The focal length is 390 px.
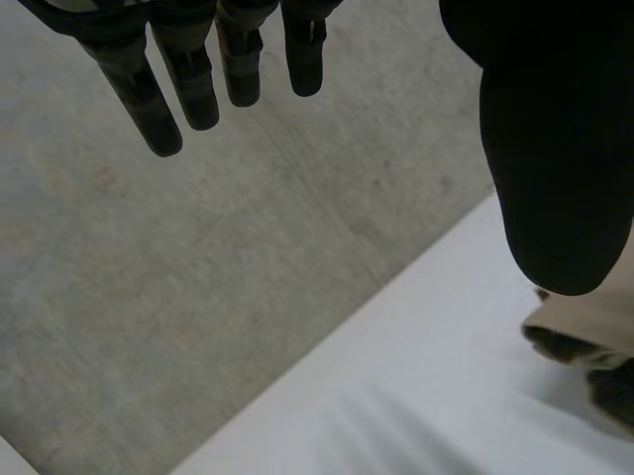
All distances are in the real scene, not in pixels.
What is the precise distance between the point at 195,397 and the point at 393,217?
1.448 ft

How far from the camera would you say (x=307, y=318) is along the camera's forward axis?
647mm

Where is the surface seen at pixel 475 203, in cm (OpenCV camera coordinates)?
(29.7, -7.1, 73.3)

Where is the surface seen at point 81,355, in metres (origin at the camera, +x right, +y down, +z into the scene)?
(-0.344, 0.168, 0.561)

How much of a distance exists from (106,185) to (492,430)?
0.574 m

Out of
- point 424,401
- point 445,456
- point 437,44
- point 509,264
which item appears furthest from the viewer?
point 437,44

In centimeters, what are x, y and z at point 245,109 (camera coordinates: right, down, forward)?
(-11.8, -21.3, 62.9)

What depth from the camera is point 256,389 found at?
0.623 meters

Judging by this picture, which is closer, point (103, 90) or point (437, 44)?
point (103, 90)

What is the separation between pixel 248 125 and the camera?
0.629 m

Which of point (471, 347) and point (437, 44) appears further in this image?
point (437, 44)

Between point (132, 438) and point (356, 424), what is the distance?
384mm

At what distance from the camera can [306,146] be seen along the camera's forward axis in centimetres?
65.4

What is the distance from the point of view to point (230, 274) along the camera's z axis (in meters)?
0.617

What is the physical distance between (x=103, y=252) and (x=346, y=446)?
437mm

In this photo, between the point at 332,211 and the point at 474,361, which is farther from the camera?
the point at 332,211

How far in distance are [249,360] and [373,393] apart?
26.8cm

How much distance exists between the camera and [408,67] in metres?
0.704

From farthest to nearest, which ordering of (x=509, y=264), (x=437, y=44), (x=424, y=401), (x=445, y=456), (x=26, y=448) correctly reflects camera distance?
(x=437, y=44) → (x=26, y=448) → (x=509, y=264) → (x=424, y=401) → (x=445, y=456)

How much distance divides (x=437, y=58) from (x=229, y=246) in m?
0.513

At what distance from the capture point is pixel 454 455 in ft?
0.918

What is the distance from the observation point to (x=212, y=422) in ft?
1.986

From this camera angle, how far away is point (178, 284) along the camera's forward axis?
1.961ft
